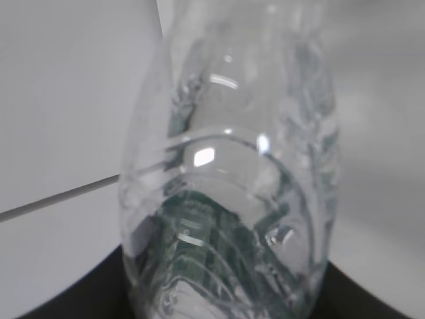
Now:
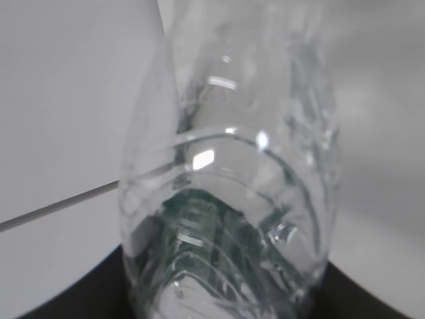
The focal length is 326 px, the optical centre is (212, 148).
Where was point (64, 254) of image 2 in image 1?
[58, 247]
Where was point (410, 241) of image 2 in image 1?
[403, 245]
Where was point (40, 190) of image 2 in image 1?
[37, 183]
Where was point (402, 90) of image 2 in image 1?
[401, 96]
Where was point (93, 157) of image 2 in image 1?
[91, 152]
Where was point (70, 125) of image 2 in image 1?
[69, 119]
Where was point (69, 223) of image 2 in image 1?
[65, 217]
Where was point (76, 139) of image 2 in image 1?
[75, 133]
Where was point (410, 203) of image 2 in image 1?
[404, 208]
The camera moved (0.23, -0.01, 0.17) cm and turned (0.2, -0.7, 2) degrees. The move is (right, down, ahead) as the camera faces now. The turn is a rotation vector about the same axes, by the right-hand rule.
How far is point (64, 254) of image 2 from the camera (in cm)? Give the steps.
Same point in image 1: (58, 247)
Lens distortion: small
Corrected for the turn = (58, 247) rotated by (-0.2, 0.7, -2) degrees = (66, 253)
Disparity in x = 66 − 64 = 2 px, too small to triangulate
Depth by eye ≈ 33.6 cm
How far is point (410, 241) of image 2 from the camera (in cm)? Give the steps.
Same point in image 1: (403, 245)
Lens distortion: small
Corrected for the turn = (403, 245) rotated by (-0.2, 0.7, -2) degrees = (412, 240)
Disparity in x = 412 − 410 = 2 px, too small to triangulate
Depth by eye ≈ 21.3 cm
